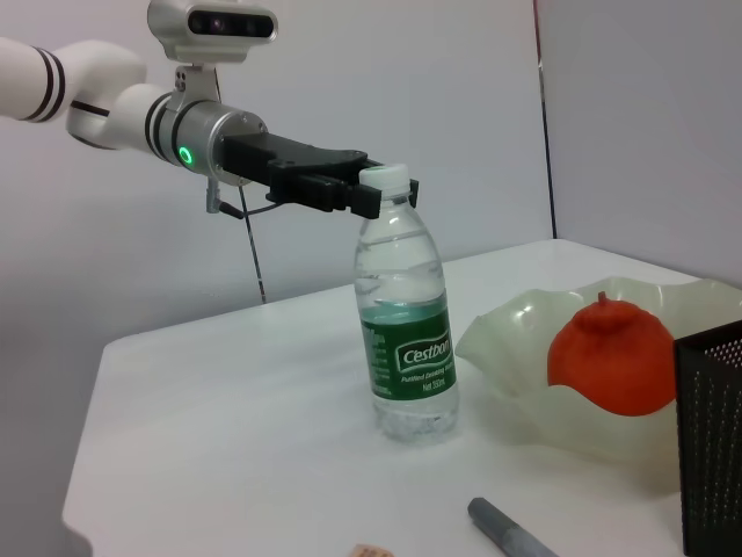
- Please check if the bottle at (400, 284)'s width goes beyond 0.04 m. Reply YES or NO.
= YES
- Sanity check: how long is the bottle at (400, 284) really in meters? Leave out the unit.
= 0.188
